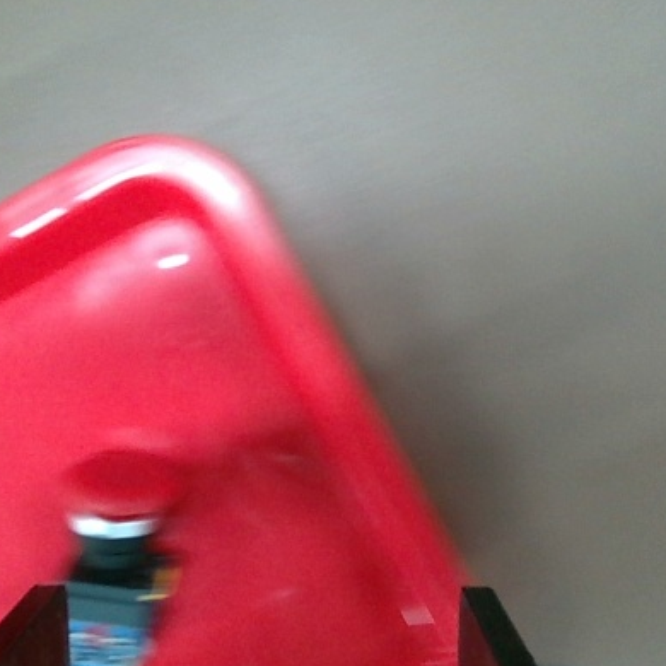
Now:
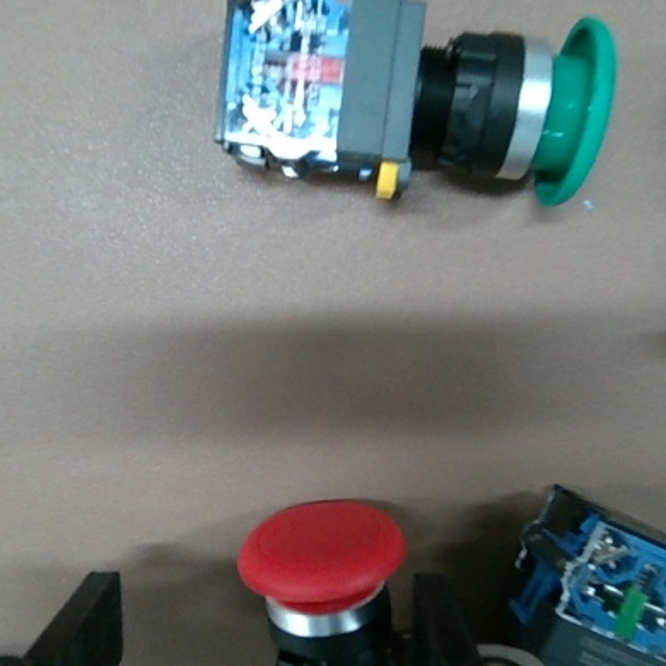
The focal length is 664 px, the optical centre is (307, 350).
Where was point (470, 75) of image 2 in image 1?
out of view
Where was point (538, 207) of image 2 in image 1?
out of view
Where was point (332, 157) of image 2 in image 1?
out of view
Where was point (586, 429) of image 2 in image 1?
out of view
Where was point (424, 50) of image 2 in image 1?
out of view
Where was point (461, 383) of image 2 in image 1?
out of view
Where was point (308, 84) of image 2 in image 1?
out of view
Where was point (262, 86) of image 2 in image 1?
out of view
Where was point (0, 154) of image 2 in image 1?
[636, 177]
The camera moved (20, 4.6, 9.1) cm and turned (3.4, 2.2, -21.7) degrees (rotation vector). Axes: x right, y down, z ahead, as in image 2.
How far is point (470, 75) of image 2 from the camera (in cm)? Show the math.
Match in image 1: out of view, so can't triangulate
Depth ≈ 13.2 cm
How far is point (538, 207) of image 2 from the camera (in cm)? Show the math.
Match in image 1: out of view, so can't triangulate
Depth ≈ 16.5 cm
